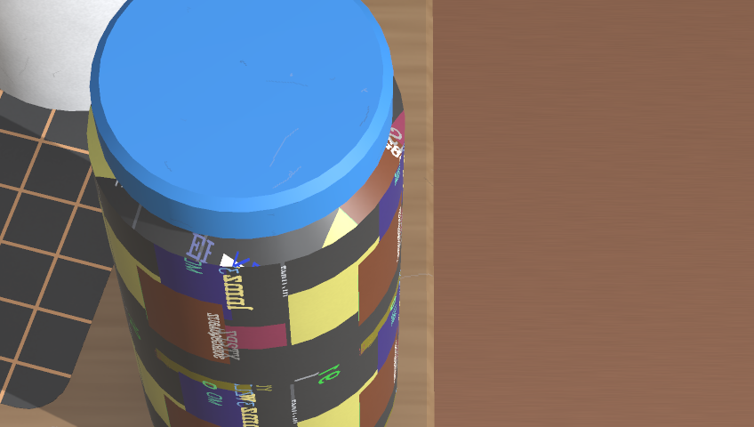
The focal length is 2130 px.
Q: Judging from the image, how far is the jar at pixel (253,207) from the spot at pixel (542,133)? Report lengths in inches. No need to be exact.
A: I get 42 in.
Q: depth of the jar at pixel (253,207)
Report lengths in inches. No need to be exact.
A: Somewhere near 16 in.
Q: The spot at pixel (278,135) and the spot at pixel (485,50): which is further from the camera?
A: The spot at pixel (485,50) is further.
